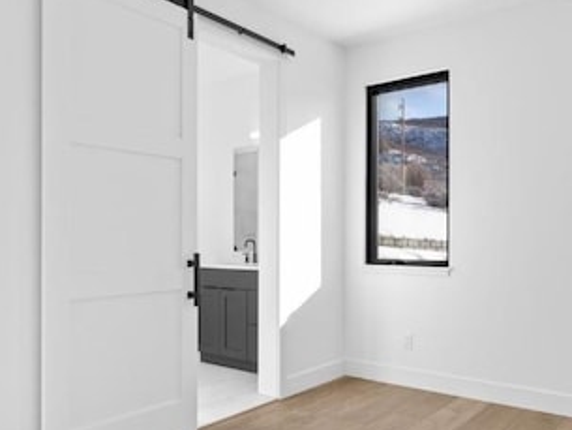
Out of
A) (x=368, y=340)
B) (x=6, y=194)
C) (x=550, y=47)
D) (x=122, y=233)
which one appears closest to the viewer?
(x=6, y=194)

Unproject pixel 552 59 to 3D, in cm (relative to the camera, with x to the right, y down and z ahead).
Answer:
(176, -102, 396)

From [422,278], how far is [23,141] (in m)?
3.03

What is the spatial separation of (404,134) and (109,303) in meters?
2.81

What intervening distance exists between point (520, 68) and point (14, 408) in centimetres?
372

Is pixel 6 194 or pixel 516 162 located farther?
pixel 516 162

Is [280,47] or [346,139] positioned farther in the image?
[346,139]

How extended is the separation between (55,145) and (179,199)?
81cm

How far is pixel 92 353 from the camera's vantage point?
2.84 metres

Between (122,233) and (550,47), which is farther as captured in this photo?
(550,47)

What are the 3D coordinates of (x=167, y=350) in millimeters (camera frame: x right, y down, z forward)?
(-667, 762, 3232)

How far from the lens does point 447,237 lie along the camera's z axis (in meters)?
4.45

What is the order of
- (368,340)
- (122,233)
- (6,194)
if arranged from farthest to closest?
1. (368,340)
2. (122,233)
3. (6,194)

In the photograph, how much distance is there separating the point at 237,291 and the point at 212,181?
157cm

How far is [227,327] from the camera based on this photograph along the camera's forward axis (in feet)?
16.5

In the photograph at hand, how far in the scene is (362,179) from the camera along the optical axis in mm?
4856

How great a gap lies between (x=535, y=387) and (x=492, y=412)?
0.35 meters

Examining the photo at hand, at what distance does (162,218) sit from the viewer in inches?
127

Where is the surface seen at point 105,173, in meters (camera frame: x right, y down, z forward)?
(-0.91, -0.20, 2.94)

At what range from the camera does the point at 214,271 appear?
517 cm

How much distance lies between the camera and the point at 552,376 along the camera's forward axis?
3.88 metres

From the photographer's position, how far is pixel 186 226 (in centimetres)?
336

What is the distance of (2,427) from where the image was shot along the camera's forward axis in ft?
8.20
